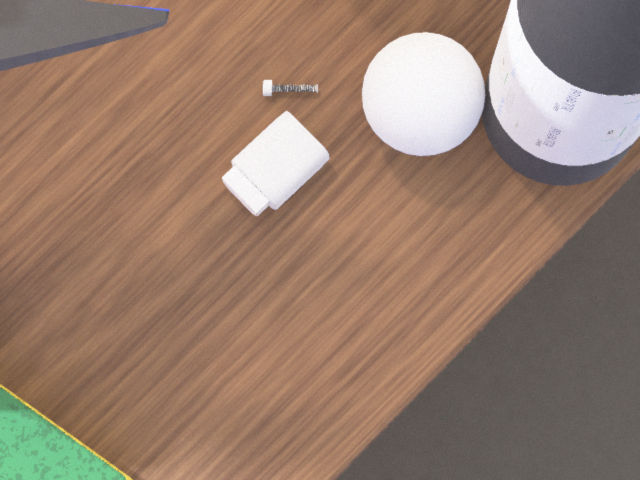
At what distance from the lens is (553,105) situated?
632mm

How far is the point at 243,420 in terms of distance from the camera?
72.6cm

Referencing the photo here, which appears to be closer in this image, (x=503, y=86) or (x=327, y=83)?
(x=503, y=86)

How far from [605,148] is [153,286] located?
21.9 cm

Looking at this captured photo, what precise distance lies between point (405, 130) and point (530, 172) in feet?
0.228

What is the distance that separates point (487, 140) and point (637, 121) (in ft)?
0.373

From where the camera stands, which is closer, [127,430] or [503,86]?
[503,86]

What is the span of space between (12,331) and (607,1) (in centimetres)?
33.6

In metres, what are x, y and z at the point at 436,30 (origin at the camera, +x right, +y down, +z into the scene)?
(0.057, -0.102, 0.762)

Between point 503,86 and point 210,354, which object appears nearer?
point 503,86

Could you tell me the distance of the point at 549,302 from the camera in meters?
1.376

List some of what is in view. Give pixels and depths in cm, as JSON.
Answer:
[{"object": "plug", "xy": [275, 165], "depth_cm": 73.1}, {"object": "ball", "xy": [423, 94], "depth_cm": 69.8}]

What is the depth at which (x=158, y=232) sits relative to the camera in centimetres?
74.4

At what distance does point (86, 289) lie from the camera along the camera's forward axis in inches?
29.09

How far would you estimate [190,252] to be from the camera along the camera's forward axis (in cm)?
74.2

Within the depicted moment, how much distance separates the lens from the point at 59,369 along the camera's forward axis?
28.80 inches

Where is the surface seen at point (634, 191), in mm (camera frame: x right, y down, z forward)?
(279, -43, 1395)

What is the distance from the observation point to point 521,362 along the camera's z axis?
4.481 ft
